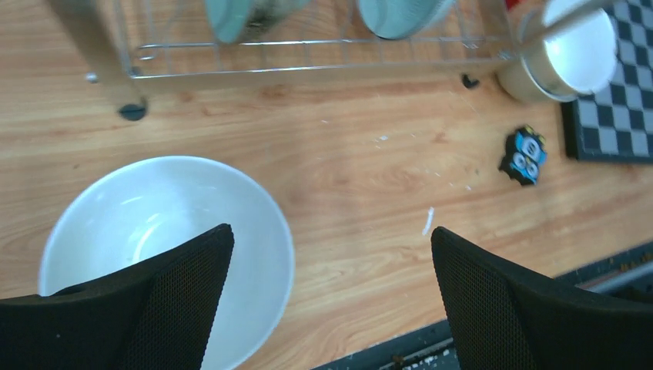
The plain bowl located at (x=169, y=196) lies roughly 17.0 cm from the fingertips.
